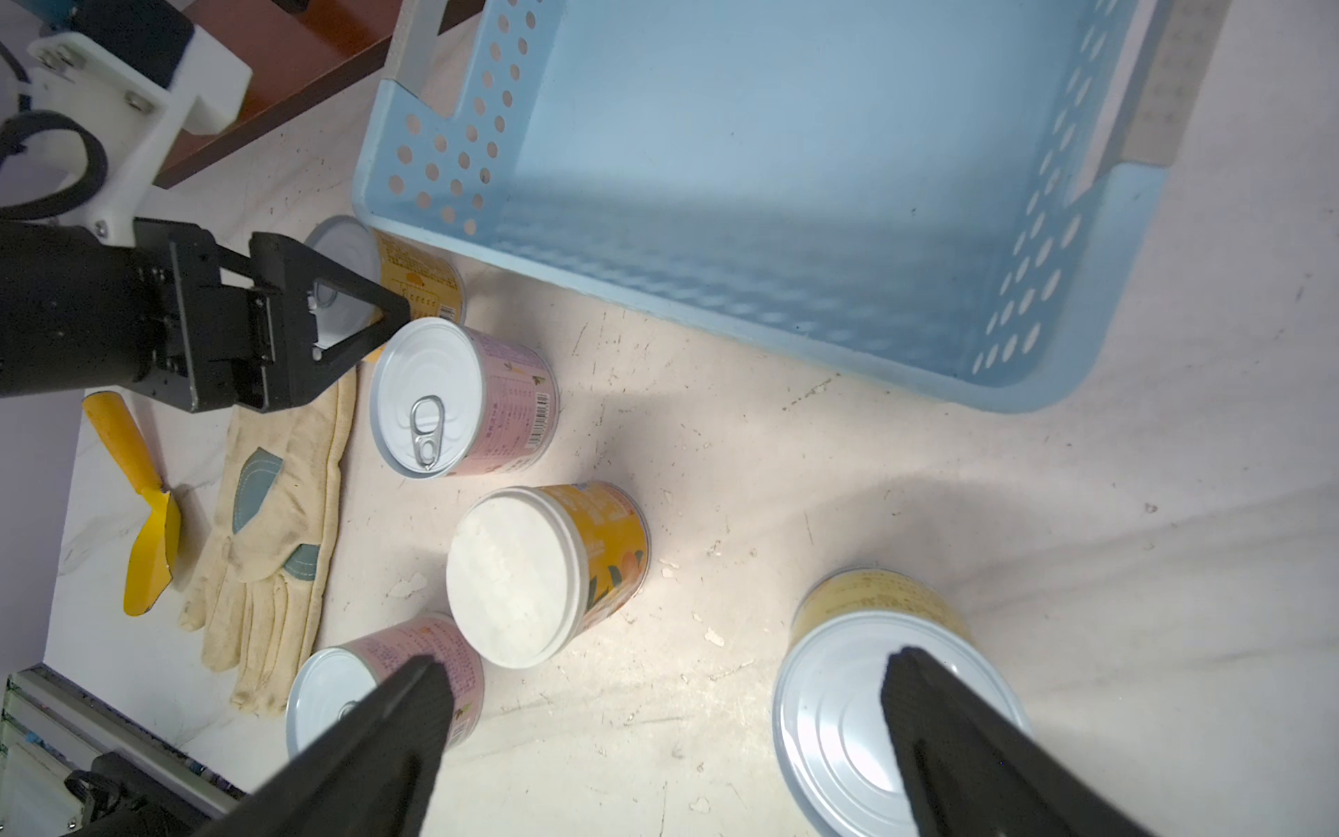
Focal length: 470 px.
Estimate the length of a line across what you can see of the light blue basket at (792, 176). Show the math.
Physical span ≈ 29.9 cm
Opposite edges: (354, 205), (1155, 205)
Apparent span = 1155 - 354 = 801 px
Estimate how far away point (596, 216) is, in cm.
27.5
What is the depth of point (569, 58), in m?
0.29
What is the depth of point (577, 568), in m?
0.18
